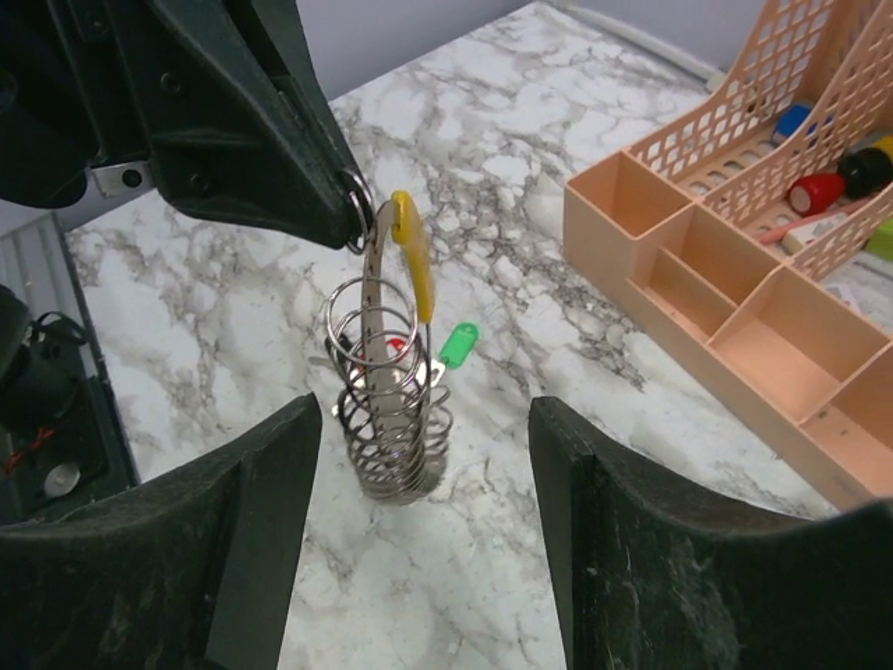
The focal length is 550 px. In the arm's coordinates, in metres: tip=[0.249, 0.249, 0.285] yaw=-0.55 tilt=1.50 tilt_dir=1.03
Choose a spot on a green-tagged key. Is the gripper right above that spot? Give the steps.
Green-tagged key: at (463, 335)
Spot straight below the gripper: (488, 595)
Error right in the picture ≈ -0.009 m
Error up in the picture ≈ 0.209 m
Picture right, in the arm's axes = (cos(yaw), sin(yaw)) = (cos(-0.55), sin(-0.55)) = (0.853, -0.523)
Picture up, in the arm's axes = (-sin(yaw), cos(yaw)) = (0.523, 0.853)
Move = error right × picture right + error up × picture up = -0.009 × (0.853, -0.523) + 0.209 × (0.523, 0.853) = (0.102, 0.183) m
Goal = tip + move = (0.249, 0.249) + (0.102, 0.183) = (0.351, 0.432) m
Length of the move = √(0.102² + 0.183²) = 0.210 m
Lined up (within 0.02 m)? 0.210 ≥ 0.02, so no
